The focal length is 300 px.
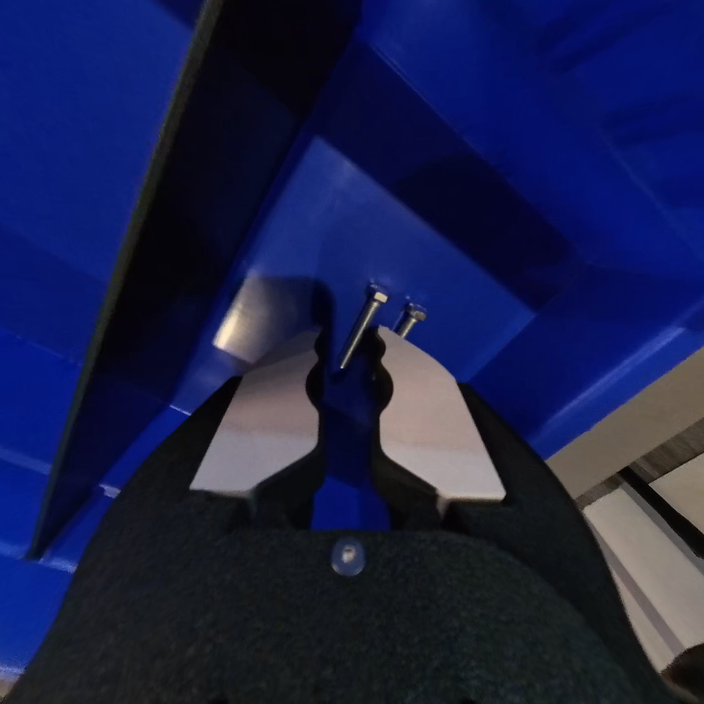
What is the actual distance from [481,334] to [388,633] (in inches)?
5.21

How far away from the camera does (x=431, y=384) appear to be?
3.64 inches

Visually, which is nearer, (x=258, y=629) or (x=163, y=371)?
(x=258, y=629)

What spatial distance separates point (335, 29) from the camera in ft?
0.267

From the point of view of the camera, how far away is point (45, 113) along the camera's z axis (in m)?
0.105

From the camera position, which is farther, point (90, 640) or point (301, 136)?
point (301, 136)

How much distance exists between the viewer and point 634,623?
108.5 cm

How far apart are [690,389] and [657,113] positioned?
0.187 metres

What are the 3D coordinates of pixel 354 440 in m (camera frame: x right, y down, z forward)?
(0.001, 0.054, 0.182)

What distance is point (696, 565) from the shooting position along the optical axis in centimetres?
110.3

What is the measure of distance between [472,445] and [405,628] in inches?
1.66

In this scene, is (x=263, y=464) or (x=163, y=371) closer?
(x=263, y=464)

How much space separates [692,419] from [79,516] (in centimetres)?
31.9

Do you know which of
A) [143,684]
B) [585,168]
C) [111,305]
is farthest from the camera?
[585,168]

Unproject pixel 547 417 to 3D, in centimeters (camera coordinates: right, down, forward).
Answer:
(7.7, 2.6, 11.6)

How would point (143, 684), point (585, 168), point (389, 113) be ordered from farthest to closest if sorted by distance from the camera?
point (389, 113) → point (585, 168) → point (143, 684)

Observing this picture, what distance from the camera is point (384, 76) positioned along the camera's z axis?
0.335ft

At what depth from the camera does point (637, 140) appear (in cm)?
6.8

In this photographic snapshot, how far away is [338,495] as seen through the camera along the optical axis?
7.46 inches

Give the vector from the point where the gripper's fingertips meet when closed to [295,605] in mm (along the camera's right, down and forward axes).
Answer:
(-8, 47, -100)

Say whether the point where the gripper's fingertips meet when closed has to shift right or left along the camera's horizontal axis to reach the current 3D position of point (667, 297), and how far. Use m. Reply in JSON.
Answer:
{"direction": "right", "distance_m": 0.109}

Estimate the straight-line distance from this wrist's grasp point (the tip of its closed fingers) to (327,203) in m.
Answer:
0.056

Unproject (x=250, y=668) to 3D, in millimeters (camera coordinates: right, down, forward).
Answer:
(-13, 41, 38)

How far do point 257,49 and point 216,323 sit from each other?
110 mm

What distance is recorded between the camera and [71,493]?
0.099m

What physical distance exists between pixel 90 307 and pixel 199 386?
60mm

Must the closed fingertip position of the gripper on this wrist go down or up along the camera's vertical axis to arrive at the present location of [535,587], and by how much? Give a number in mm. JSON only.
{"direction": "down", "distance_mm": 47}
